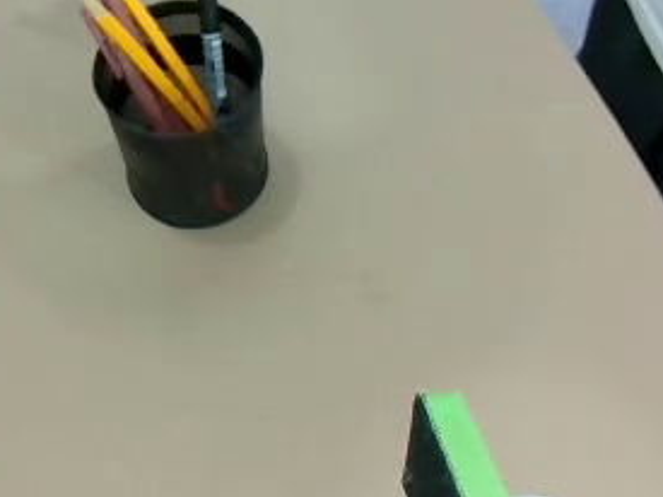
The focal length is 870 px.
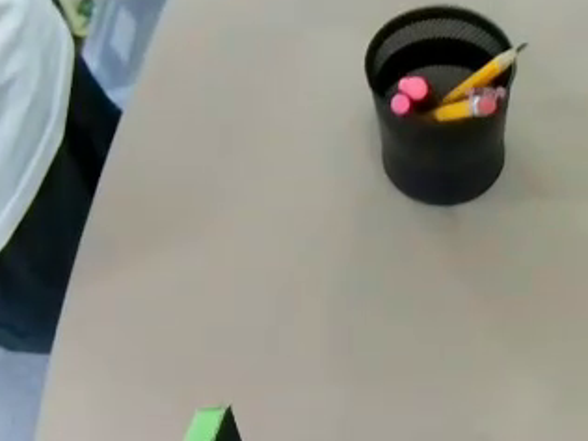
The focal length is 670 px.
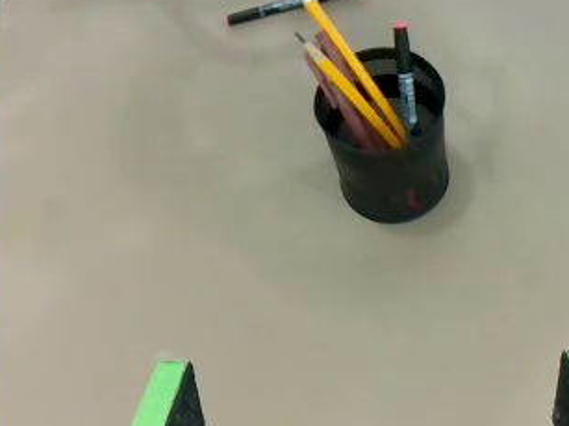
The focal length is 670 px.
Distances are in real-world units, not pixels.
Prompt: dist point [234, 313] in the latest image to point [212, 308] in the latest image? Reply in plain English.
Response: distance from point [234, 313] in the latest image to point [212, 308] in the latest image is roughly 1.8 cm

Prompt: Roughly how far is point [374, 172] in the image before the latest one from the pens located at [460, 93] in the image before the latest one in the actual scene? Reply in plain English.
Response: The direct distance between point [374, 172] in the image before the latest one and the pens located at [460, 93] in the image before the latest one works out to 11.2 cm.

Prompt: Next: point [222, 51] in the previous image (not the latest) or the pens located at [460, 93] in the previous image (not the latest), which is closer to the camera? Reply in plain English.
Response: Checking point [222, 51] in the previous image (not the latest) against the pens located at [460, 93] in the previous image (not the latest), the one with less depth is the pens located at [460, 93] in the previous image (not the latest).

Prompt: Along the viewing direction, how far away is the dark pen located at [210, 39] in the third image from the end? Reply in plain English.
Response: The dark pen located at [210, 39] in the third image from the end appears at a camera distance of 39.9 cm.

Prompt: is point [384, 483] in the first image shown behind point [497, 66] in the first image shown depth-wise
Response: no

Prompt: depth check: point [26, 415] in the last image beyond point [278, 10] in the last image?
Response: no

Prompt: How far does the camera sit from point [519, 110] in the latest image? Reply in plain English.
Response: The distance between the lens and point [519, 110] in the latest image is 49.6 cm.

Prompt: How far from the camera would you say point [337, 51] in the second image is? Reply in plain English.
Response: From where the picture was taken, point [337, 51] in the second image is about 49.5 cm away.

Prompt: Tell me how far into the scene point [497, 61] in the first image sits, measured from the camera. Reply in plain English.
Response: The range from the camera to point [497, 61] in the first image is 53.5 cm.

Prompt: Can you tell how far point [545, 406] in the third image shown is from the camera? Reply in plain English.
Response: From the look of it, point [545, 406] in the third image shown is 39.3 cm from the camera.

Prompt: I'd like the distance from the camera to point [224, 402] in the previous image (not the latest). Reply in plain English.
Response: Looking through the camera, point [224, 402] in the previous image (not the latest) is about 40.6 cm away.

